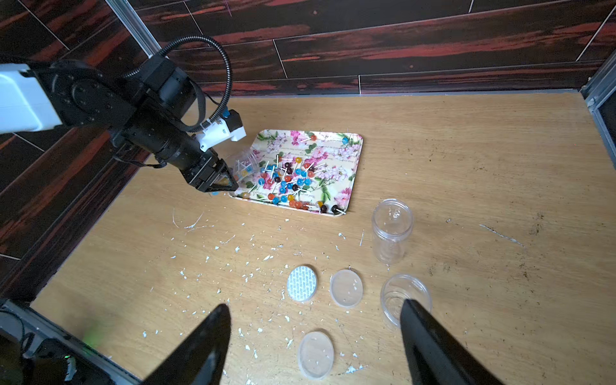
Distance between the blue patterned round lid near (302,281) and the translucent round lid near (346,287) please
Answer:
0.077m
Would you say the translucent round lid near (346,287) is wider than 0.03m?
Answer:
Yes
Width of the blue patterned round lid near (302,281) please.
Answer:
0.051m
